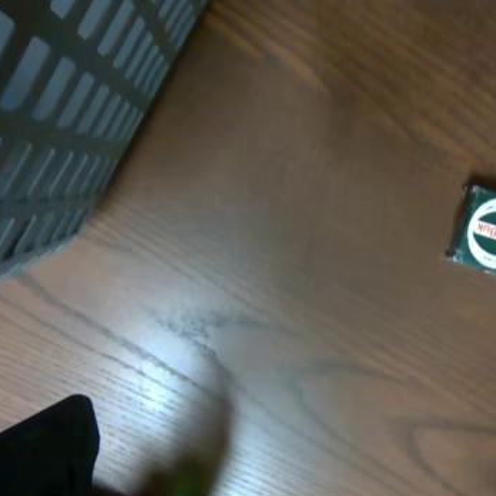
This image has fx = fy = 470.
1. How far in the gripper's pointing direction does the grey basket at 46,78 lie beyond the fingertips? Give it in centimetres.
around 11.0 centimetres
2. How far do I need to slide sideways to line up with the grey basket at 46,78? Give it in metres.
left: 0.099 metres
